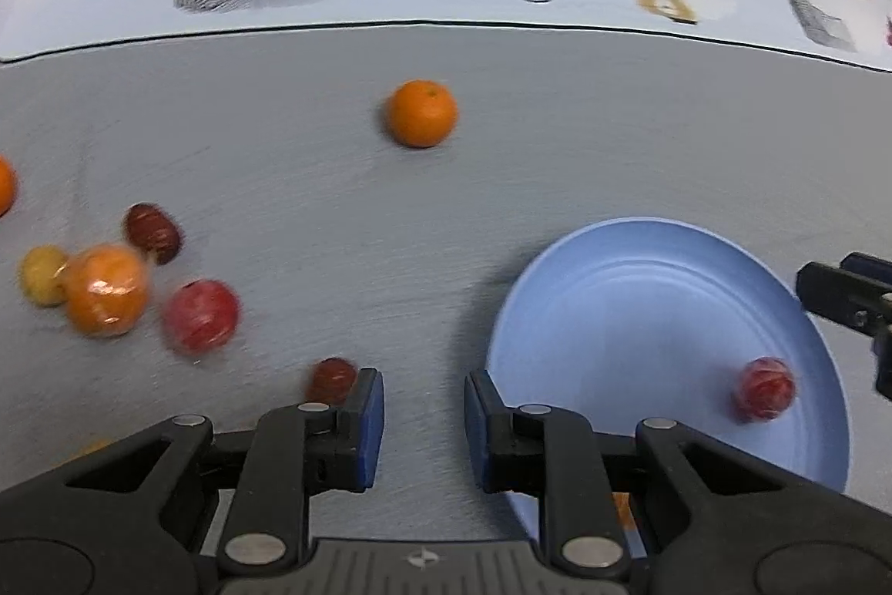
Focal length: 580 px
Q1. Which direction, left or right, in the image should the orange at (420, 112) be carried to place it onto the red fruit at (767, 384)?
A1. Right

Q2. If the gripper were lined up over the orange at (420, 112) but meant to reach the red fruit at (767, 384), which way should it shift in the image, right or left?
A2. Right

